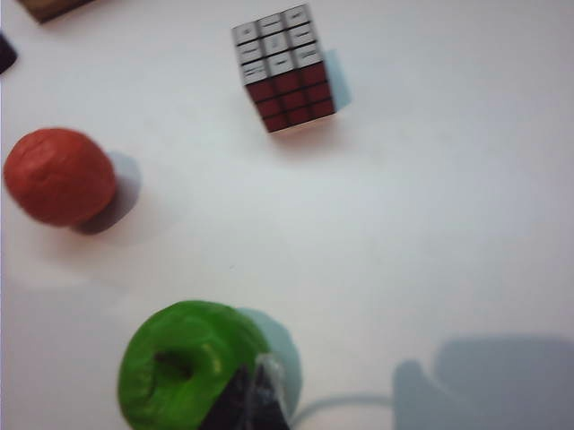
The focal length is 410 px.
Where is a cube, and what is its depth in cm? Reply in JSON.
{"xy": [282, 64], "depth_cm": 27.3}
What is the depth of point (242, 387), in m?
0.09
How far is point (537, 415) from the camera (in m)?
0.21
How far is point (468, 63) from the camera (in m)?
0.31
